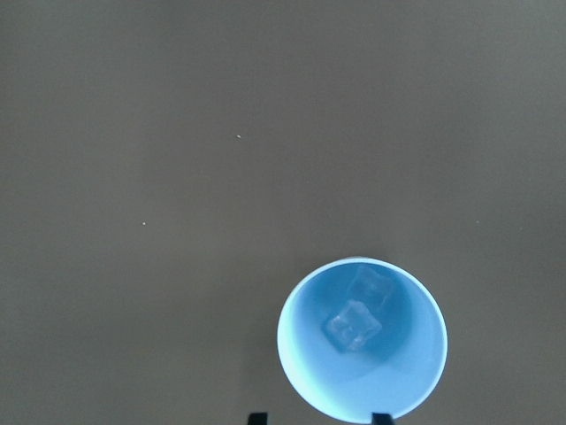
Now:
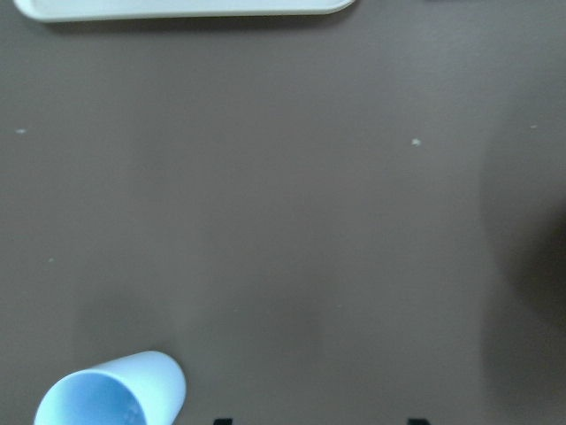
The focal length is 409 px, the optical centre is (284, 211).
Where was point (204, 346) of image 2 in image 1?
[470, 252]
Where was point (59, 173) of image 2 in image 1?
[298, 13]
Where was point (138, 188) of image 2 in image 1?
[405, 40]
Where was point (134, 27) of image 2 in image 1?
out of view
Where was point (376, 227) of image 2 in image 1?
out of view
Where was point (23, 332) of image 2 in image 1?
[231, 207]
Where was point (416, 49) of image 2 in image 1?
out of view
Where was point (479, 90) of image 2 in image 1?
out of view
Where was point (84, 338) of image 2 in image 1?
[309, 223]
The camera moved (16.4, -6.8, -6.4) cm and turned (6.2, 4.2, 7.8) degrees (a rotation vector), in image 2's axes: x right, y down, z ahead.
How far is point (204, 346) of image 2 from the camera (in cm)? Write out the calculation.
Match in image 1: (470, 252)
Lens distortion: small
Corrected for the turn = (470, 252) rotated by (-6.2, -4.2, -7.8) degrees = (444, 272)
Disparity in x = 444 - 204 = 240 px
Pixels from centre = 444 - 284 = 160 px
Depth = (focal length * move right - pixels from centre * move ahead) / disparity = (409 * 16.4 - 160 * (-6.4)) / 240 = (6707.6 - (-1024)) / 240 = 7731.6 / 240 = 32.2 cm
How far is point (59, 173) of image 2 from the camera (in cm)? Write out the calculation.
Match in image 1: (298, 13)
Lens distortion: small
Corrected for the turn = (298, 13) rotated by (-6.2, -4.2, -7.8) degrees = (245, 67)
Disparity in x = 245 - 59 = 186 px
Pixels from centre = 245 - 284 = -39 px
Depth = (focal length * move right - pixels from centre * move ahead) / disparity = (409 * 16.4 - (-39) * (-6.4)) / 186 = (6707.6 - 249.6) / 186 = 6458 / 186 = 34.7 cm
